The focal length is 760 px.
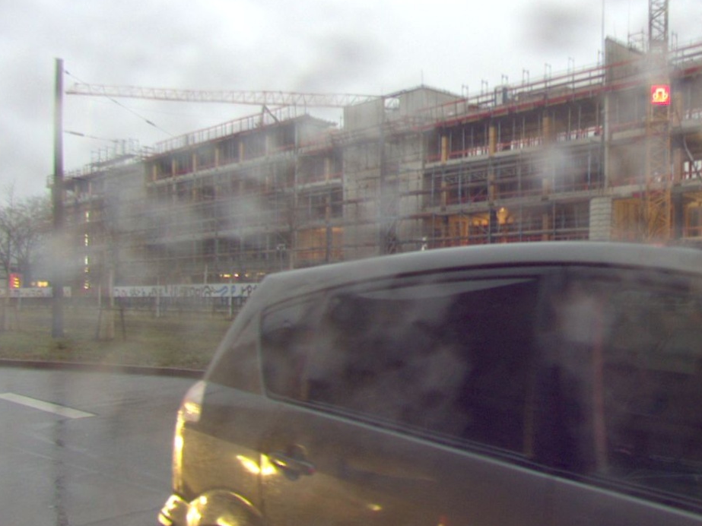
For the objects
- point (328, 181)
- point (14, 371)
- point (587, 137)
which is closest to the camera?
point (14, 371)

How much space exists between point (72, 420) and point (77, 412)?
2.66 feet

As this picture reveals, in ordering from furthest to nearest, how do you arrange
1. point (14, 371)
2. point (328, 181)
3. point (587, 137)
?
point (328, 181) → point (587, 137) → point (14, 371)

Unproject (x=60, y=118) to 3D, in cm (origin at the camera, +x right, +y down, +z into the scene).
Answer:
(-1018, -501, 2954)

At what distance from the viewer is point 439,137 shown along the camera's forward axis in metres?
66.3

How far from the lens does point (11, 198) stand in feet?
109

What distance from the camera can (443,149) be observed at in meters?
64.0

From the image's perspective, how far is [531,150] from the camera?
56517mm

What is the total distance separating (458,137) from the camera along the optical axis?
66.0 m

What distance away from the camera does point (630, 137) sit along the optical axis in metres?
49.7

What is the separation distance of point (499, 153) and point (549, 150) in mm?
5067

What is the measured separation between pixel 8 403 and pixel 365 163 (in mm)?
62325

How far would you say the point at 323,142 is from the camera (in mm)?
77713

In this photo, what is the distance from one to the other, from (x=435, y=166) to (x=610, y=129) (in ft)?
56.8

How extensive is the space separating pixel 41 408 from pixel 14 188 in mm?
25172

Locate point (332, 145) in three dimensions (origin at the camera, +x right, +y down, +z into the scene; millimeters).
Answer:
(-1434, -10806, 73478)

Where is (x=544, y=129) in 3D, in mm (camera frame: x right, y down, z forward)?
(14539, -9781, 55523)

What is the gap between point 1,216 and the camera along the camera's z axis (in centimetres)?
3338

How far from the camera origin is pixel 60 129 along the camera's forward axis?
29496 millimetres

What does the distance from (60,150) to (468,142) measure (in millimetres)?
44890

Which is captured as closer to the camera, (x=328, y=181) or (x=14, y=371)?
(x=14, y=371)
